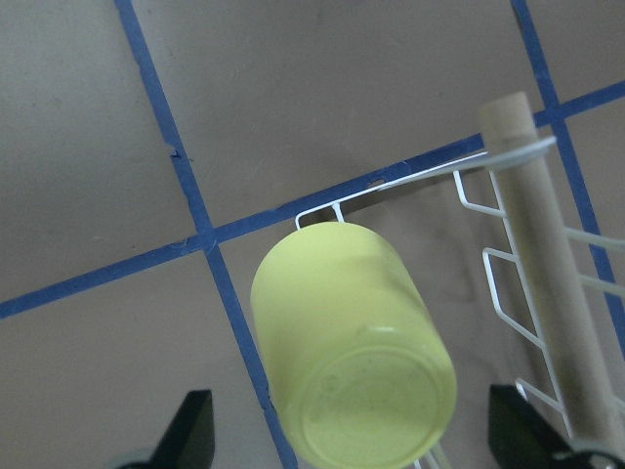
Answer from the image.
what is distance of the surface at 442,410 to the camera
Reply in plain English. Close to 0.143 m.
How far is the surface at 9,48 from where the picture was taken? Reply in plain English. I'd estimate 0.282 m.
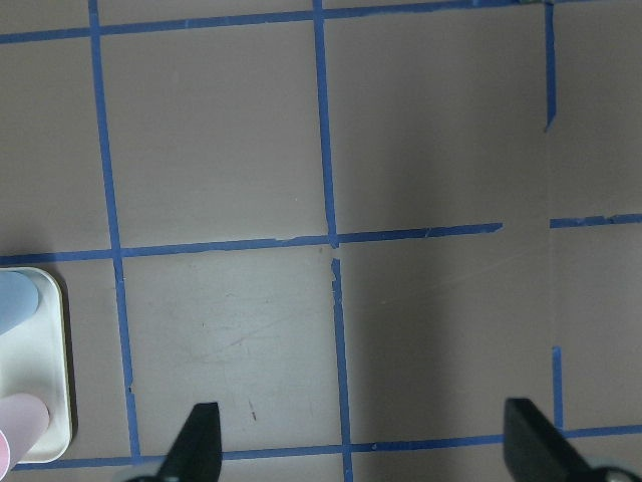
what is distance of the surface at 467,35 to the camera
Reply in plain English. Close to 0.497 m.
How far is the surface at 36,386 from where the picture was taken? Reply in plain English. I'd estimate 0.527 m.
